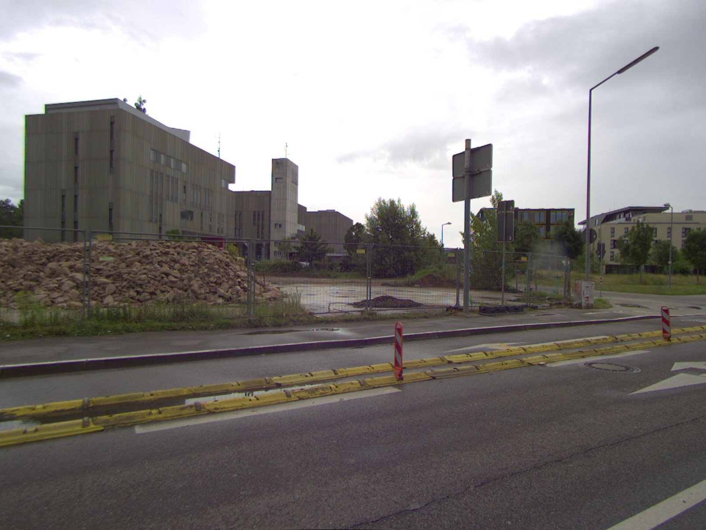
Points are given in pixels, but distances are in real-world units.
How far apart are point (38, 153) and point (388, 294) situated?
7400 cm

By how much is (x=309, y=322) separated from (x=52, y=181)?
73.9 m

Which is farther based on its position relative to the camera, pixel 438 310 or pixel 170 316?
pixel 438 310

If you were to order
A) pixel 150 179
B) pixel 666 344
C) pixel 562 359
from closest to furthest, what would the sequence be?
pixel 562 359 → pixel 666 344 → pixel 150 179

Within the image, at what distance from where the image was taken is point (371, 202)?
4938 centimetres

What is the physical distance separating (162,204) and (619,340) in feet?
256

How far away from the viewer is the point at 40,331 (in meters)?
7.92

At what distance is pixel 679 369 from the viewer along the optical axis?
662cm

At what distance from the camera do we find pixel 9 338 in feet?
24.4

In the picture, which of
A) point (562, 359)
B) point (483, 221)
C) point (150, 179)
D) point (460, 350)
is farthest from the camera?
point (150, 179)

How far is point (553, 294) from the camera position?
73.2 ft

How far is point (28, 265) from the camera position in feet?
48.0

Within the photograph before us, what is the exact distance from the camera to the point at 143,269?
48.1ft

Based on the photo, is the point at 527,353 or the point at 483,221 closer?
the point at 527,353

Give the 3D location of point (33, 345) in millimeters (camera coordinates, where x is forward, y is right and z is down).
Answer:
(7005, -5288, 1276)

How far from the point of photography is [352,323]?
10674 mm

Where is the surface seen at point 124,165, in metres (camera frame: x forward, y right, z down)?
(66.03, -35.32, -14.69)

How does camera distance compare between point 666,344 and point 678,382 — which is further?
point 666,344

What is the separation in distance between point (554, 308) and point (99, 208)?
225ft

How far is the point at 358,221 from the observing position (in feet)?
185

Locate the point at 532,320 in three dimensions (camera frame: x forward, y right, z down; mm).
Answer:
(11930, 4849, 1459)

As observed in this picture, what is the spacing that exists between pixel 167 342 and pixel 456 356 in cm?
510

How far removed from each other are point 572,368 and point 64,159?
78.8 metres
